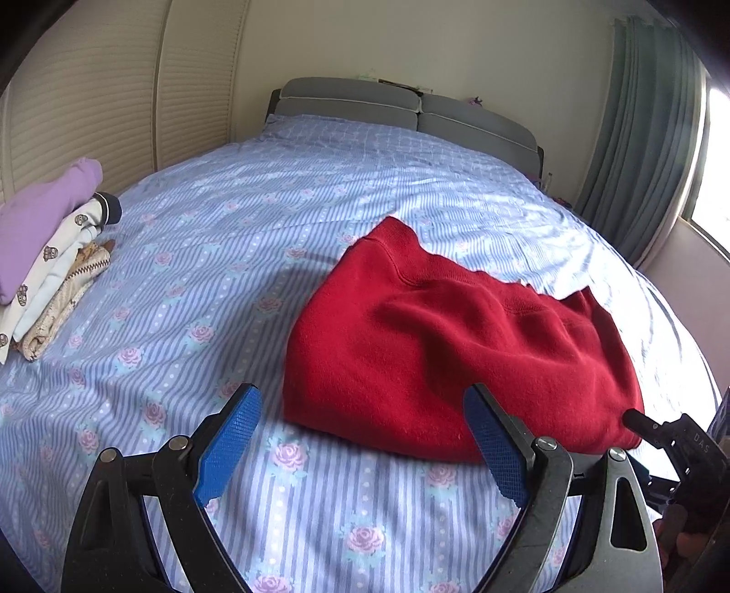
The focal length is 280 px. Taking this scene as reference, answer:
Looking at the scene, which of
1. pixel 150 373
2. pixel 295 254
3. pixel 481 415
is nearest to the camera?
pixel 481 415

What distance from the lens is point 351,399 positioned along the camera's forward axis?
160mm

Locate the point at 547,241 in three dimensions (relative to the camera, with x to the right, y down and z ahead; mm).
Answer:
(420, -154, 518)

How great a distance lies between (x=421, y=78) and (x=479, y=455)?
2.188m

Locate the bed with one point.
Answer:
[237,256]

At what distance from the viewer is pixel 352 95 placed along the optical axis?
4.524 feet

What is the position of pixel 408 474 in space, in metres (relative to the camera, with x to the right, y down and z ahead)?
(0.031, 0.109, 0.161)

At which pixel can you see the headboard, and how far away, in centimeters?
(406, 117), 142.4 centimeters

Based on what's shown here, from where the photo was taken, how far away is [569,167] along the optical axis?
166.8 centimetres

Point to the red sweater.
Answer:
[456,356]

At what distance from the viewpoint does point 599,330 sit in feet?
0.797

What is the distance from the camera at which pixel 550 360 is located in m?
0.196

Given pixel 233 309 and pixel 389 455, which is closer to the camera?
pixel 389 455

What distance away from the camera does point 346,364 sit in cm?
17.2

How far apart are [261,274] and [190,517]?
253 mm

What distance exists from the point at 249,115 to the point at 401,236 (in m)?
2.190

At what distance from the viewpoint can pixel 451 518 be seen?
14.0 cm

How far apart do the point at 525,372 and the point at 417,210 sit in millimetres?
364

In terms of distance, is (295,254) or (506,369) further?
(295,254)

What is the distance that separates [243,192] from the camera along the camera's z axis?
0.441m
